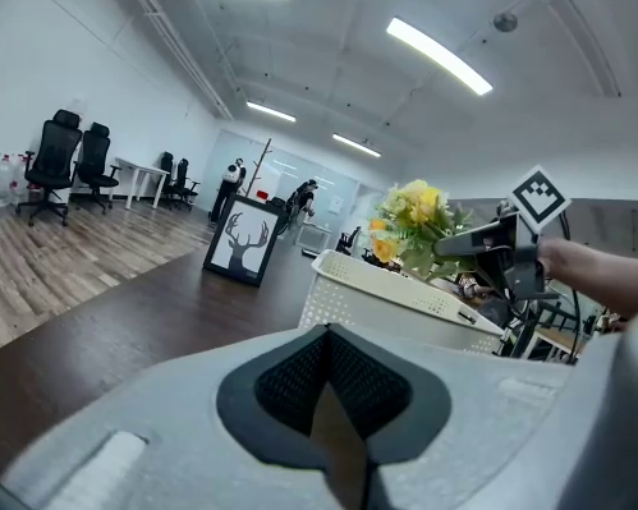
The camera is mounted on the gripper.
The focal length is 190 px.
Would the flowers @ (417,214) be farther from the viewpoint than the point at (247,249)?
no
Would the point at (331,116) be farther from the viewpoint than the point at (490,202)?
yes
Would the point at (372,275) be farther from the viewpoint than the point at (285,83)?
no
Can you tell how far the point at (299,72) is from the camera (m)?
2.90
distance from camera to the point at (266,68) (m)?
2.97
